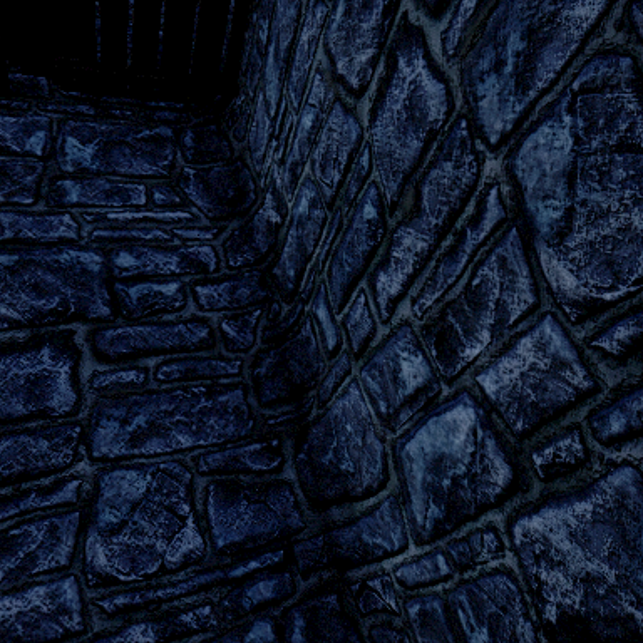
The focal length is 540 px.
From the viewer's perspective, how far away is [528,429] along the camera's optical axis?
7.40ft

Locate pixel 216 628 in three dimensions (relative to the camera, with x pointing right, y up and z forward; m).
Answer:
(-0.70, -2.13, 3.90)

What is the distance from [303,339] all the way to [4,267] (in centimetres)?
258

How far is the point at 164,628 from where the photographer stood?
12.6ft

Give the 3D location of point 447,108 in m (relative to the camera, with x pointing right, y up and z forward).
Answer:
(0.63, 1.06, 2.57)

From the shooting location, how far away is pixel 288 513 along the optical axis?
441 cm

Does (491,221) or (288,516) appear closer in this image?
(491,221)

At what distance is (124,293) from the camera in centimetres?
506

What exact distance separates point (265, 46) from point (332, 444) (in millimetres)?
3697

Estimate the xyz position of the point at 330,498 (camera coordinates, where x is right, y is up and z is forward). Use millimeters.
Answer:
(98, -1403, 4340)

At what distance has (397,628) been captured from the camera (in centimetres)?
361

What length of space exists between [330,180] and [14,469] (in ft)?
9.99

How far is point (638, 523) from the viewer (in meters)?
1.78

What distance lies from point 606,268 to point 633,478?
75 cm

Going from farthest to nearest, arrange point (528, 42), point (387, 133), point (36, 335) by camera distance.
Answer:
point (36, 335) → point (387, 133) → point (528, 42)

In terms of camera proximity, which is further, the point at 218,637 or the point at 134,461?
the point at 134,461

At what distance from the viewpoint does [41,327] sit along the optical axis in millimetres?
4700

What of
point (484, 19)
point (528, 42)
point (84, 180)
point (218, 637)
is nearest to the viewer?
point (528, 42)

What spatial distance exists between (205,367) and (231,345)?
1.07ft

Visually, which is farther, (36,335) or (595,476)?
(36,335)

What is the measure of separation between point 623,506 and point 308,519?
2941mm

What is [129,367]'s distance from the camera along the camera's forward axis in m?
4.71

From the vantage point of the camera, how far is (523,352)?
2.24m
